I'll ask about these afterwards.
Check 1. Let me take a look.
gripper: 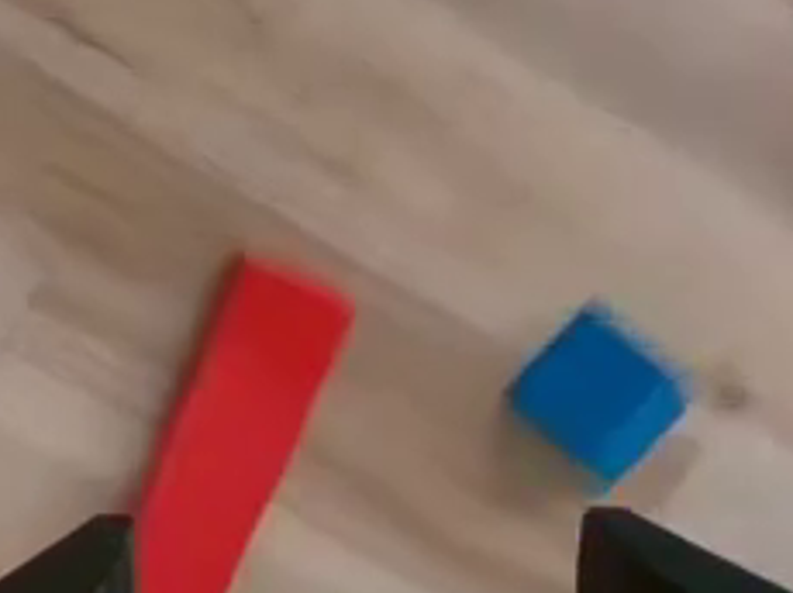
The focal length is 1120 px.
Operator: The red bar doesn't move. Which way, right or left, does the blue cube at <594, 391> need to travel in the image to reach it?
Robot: Left
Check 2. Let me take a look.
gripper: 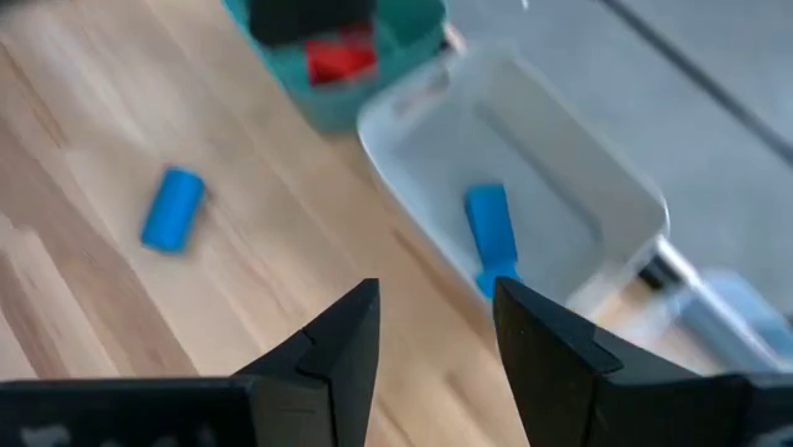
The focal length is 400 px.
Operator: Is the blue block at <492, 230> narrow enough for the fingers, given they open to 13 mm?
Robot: No
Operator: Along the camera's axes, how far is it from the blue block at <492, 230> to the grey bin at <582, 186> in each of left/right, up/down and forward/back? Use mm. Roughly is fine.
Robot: Right by 75 mm; up by 36 mm; forward by 5 mm
